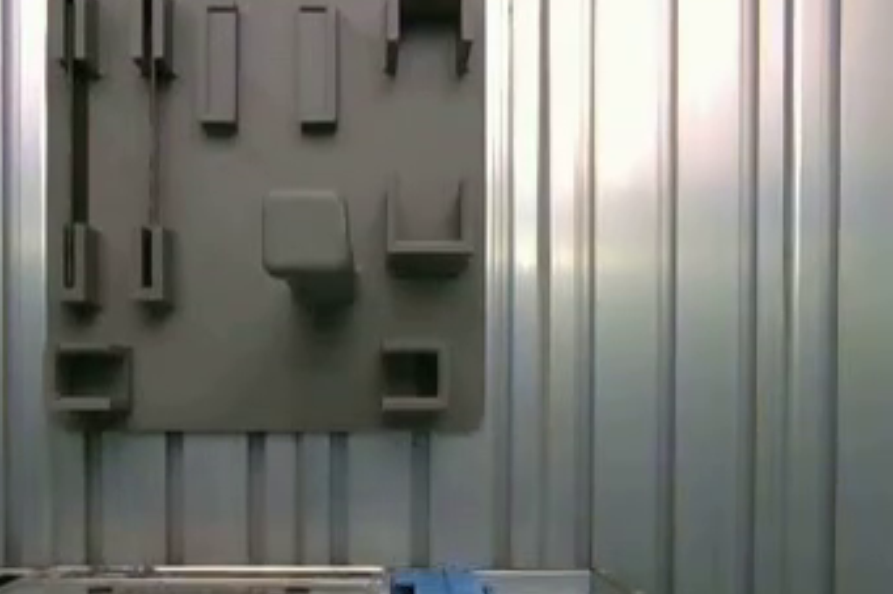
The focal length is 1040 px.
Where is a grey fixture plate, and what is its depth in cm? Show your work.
Location: (223, 187)
Edge pixels: (51, 200), (483, 200)
Size in pixels = 483 - 51 = 432 px
Real size: about 20.5 cm
Depth = focal length * real size / size in pixels = 1040 * 20.5 / 432 = 49.4 cm
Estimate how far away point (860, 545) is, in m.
0.504
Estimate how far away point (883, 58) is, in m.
0.500
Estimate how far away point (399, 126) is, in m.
0.490
